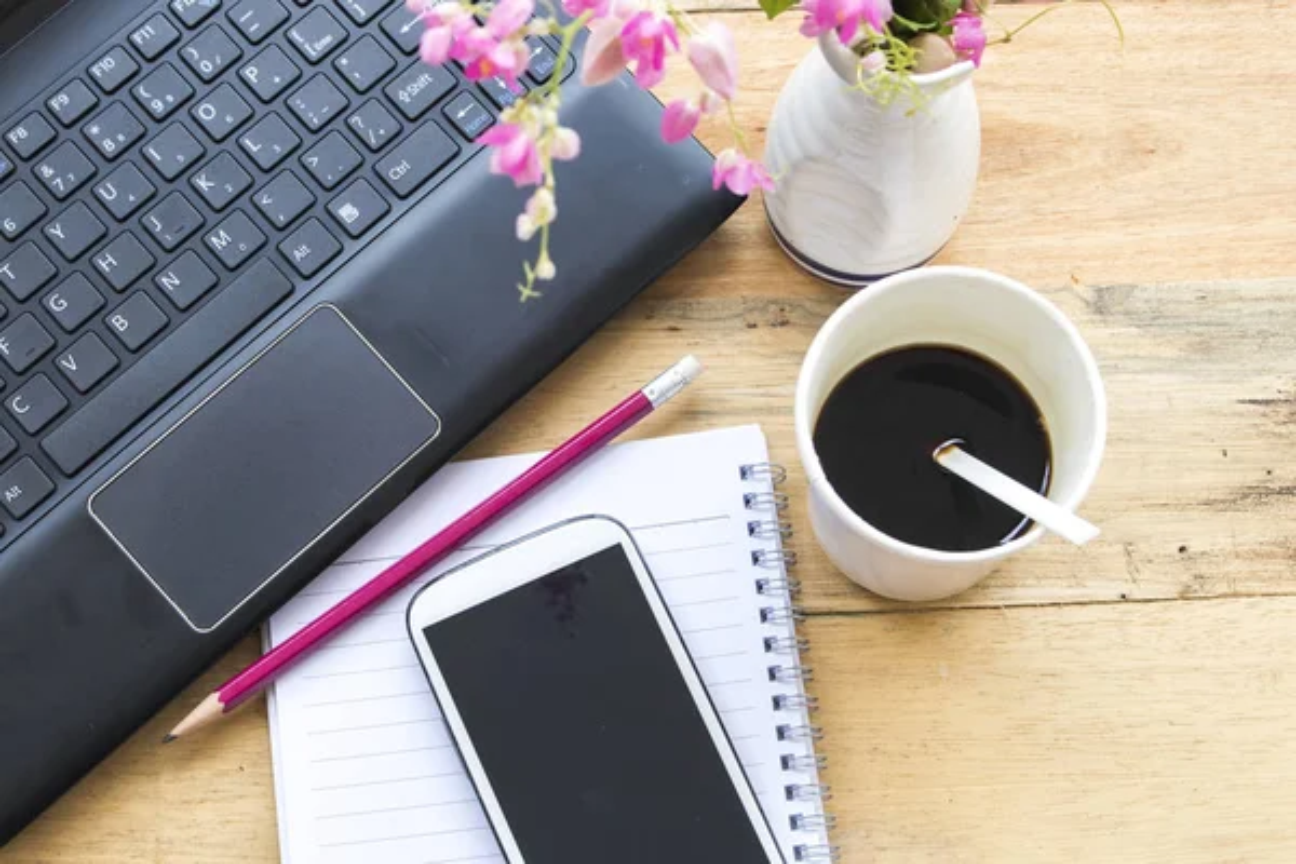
Find the distance between the white coffee cup and the camera. Measure in inches. Leave out the unit. Answer: 23.2
Give me the range from the camera to the keyboard key near 165,368. Measure in inches. Leave out the unit. Answer: 23.6
I want to know how far point 899,491 is from the camera. Measure in inches. Leave out the unit. Answer: 23.2
Point 681,307 — depth in inches? Leave out the unit. Answer: 25.3
